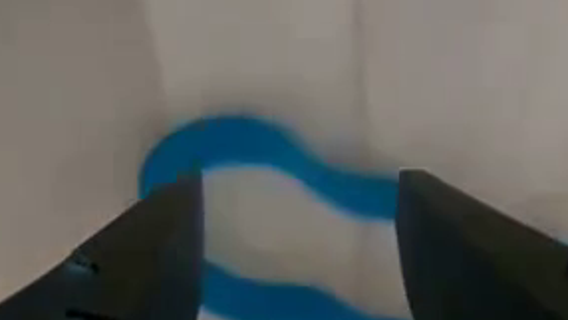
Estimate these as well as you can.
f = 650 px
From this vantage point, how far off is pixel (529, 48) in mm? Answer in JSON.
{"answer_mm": 159}
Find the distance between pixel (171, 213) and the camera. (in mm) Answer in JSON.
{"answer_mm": 86}
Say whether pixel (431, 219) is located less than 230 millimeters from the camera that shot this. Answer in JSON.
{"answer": true}
